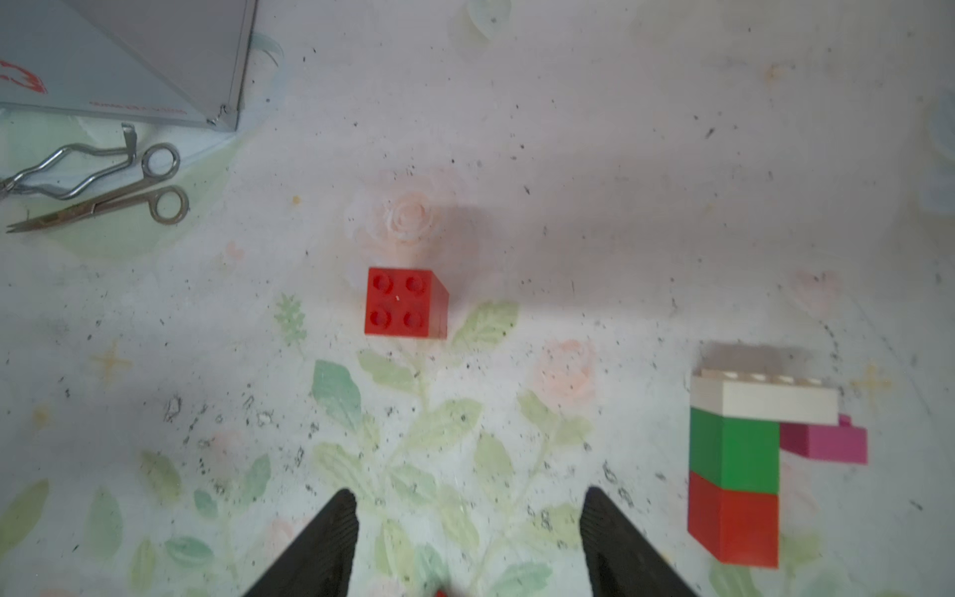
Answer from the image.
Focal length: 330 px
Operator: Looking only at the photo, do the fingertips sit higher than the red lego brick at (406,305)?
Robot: No.
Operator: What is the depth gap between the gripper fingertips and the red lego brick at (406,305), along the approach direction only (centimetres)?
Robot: Only counting the approach direction, the red lego brick at (406,305) is forward of the fingertip plane by 8.6 cm.
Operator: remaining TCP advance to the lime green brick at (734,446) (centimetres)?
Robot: The approach-axis offset between the TCP and the lime green brick at (734,446) is 8.0 cm.
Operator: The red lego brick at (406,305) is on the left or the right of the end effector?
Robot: To center on the red lego brick at (406,305), the arm must translate left.
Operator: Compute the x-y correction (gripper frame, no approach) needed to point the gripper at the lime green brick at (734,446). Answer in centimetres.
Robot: To line the gripper up with the lime green brick at (734,446) in its own frame, it should move 15.4 cm to the right and 6.4 cm down.
